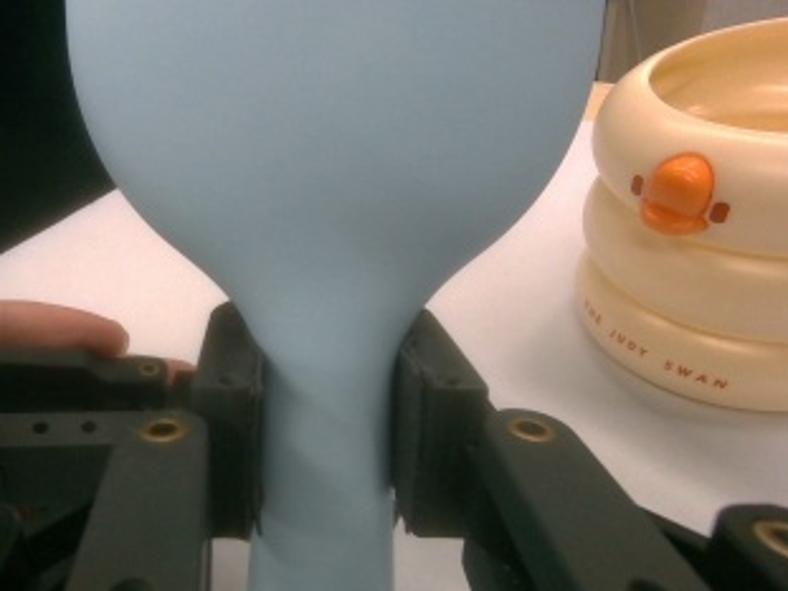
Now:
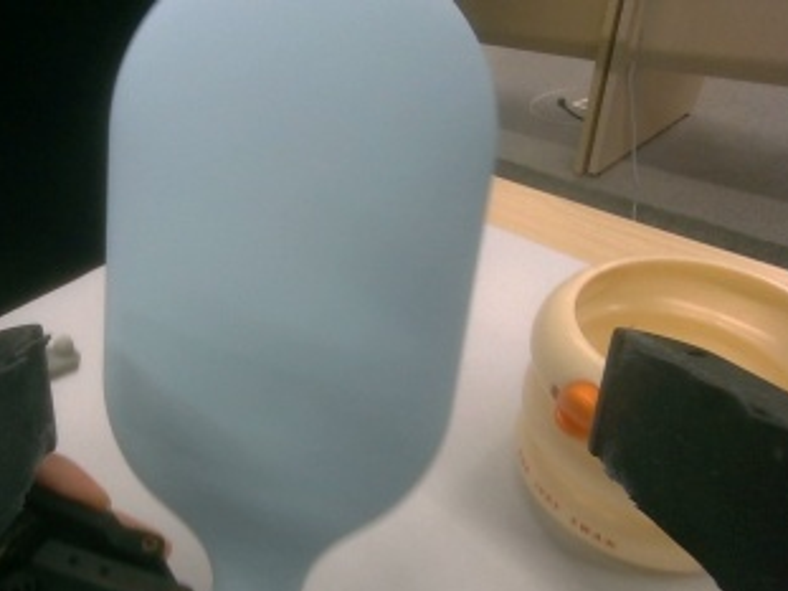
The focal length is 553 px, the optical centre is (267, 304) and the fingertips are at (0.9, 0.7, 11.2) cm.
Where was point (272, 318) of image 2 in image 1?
out of view
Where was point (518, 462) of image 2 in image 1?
[584, 317]
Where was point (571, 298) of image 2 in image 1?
[642, 76]
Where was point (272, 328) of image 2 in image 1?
out of view
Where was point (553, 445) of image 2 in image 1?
[636, 264]
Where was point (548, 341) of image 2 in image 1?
[618, 129]
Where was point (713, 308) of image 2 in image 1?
out of view
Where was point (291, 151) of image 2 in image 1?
out of view
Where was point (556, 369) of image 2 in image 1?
[634, 156]
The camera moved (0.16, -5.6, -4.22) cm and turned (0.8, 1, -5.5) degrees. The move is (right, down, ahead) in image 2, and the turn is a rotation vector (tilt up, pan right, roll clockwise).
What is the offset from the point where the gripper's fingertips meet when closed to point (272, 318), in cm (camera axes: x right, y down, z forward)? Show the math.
In image 1: out of view, so can't triangulate
Estimated depth ≈ 10.3 cm
Right of the camera = (x − centre x) × depth ÷ focal length = (272 − 267) × 10.3 ÷ 553 = 0.1 cm
Down from the camera = (y − centre y) × depth ÷ focal length = (318 − 304) × 10.3 ÷ 553 = 0.3 cm
From the fingertips = (right, down, depth) − fingertips = (0.1, 0.3, 10.3) − (0.9, 0.7, 11.2) = (-0.8, -0.4, -0.9) cm
Between the fingers? yes
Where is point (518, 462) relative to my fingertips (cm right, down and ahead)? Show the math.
In image 1: (584, 317)
Lens distortion: small
With the camera's turn undone = (584, 317) rotated by (-0.8, -1, 5.5) degrees = (569, 354)
Shift in y = 354 − 462 = -108 px
Pixels from centre = 354 − 304 = 50 px
Depth = (focal length × move down − pixels from centre × move ahead) ÷ shift = (553 × (-5.6) − 50 × (-4.22)) ÷ (-108) = (-3096.8 − (-211)) ÷ (-108) = -2885.8 ÷ (-108) = 26.7 cm
Right of the camera = (x − centre x) × depth ÷ focal length = (518 − 267) × 26.7 ÷ 553 = 12.1 cm
Down from the camera = (y − centre y) × depth ÷ focal length = (462 − 304) × 26.7 ÷ 553 = 7.6 cm
From the fingertips = (right, down, depth) − fingertips = (12.1, 7.6, 26.7) − (0.9, 0.7, 11.2) = (11.2, 6.9, 15.5) cm
Between the fingers? no
